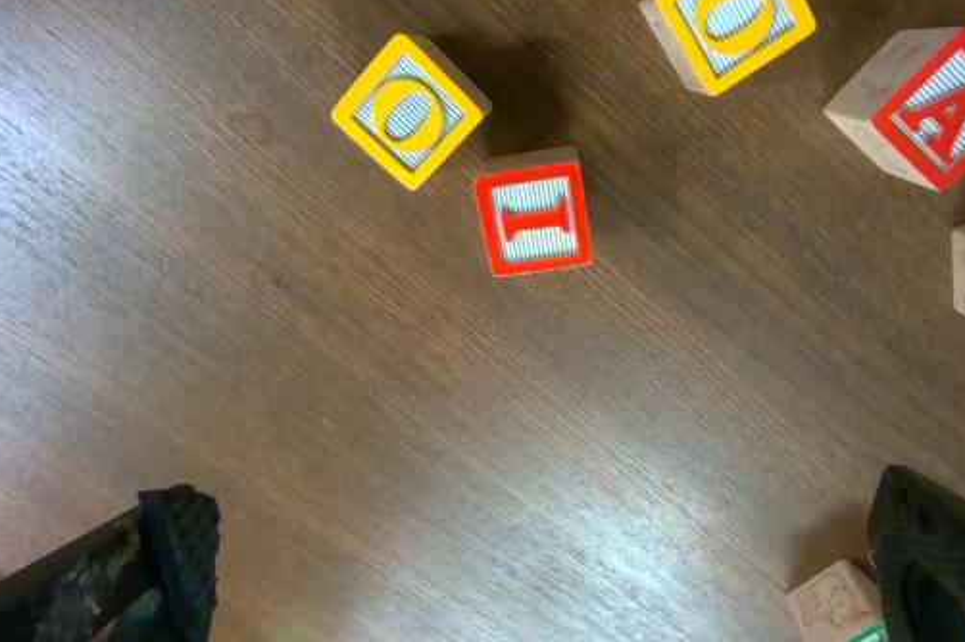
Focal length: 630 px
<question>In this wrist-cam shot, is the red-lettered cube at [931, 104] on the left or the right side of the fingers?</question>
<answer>It's right for the red-lettered cube at [931, 104].</answer>
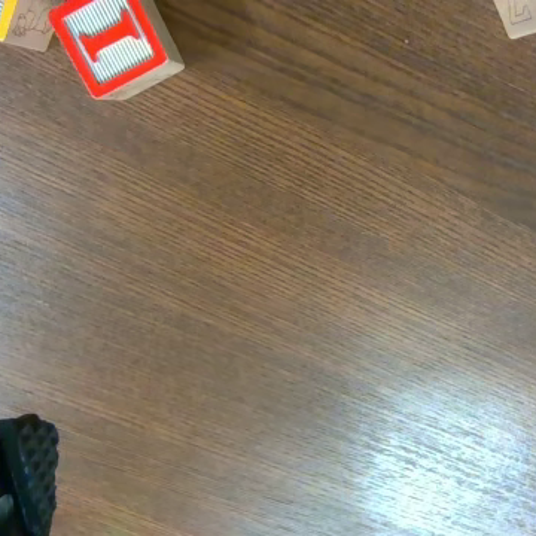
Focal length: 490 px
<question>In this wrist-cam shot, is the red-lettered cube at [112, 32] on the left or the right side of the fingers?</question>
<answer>It's left for the red-lettered cube at [112, 32].</answer>
